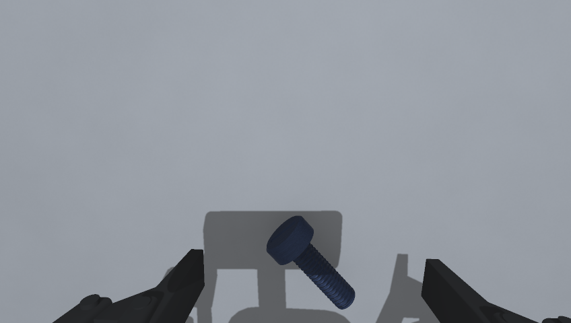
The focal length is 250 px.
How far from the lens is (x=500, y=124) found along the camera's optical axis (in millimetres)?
114

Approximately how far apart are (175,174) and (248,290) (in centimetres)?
7.4

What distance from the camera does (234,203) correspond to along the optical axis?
12.6cm

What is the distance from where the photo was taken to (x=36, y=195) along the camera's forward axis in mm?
130

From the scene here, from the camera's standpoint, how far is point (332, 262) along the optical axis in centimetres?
13.0

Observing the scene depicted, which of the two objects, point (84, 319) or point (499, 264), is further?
point (499, 264)

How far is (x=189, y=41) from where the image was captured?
11.2 cm

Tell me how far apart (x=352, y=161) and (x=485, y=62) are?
7.1 centimetres

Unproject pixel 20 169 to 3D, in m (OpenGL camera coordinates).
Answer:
(-0.136, -0.004, -0.127)

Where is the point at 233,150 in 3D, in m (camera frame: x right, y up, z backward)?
(-0.025, 0.005, -0.121)

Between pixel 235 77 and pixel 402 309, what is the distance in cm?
14.8

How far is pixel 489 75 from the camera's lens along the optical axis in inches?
4.33

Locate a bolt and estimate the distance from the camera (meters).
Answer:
(309, 260), 0.113 meters

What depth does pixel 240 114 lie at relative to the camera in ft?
0.385

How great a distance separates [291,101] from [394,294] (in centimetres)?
11.5

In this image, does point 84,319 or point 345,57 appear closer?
point 84,319

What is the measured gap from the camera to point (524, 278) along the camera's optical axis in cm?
12.8
